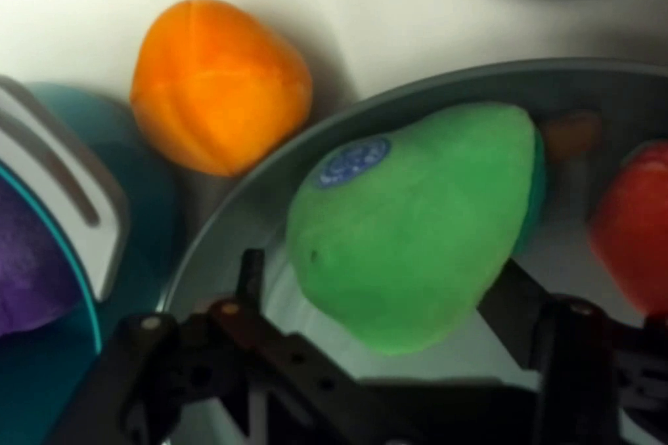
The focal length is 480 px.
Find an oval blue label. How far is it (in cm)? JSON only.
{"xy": [352, 161], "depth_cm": 13.0}
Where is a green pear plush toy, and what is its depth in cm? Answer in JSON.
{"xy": [420, 235], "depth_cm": 11.7}
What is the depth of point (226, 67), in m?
0.133
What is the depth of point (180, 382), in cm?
11.4
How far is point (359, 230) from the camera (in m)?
0.120
